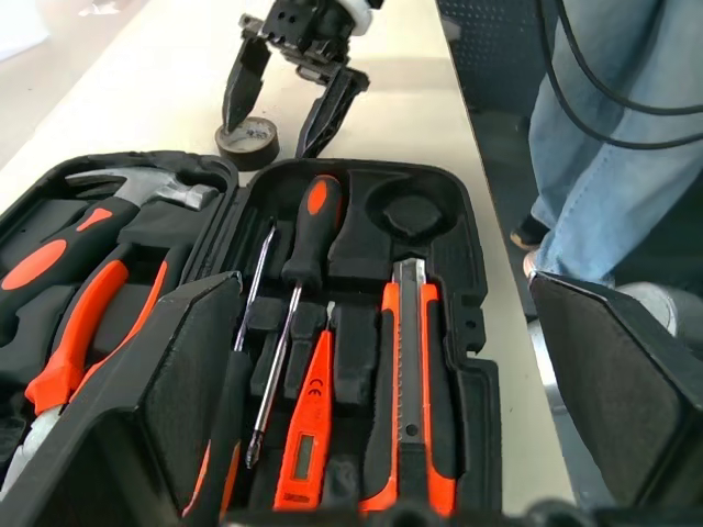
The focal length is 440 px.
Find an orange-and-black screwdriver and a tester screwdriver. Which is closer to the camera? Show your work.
Orange-and-black screwdriver: pixel (299, 489), depth ≈ 16.4 cm
Tester screwdriver: pixel (321, 205), depth ≈ 26.5 cm
Compare the depths: 16.4 < 26.5
Answer: orange-and-black screwdriver
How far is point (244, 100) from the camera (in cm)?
33.8
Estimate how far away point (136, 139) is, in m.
0.36
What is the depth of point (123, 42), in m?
0.49
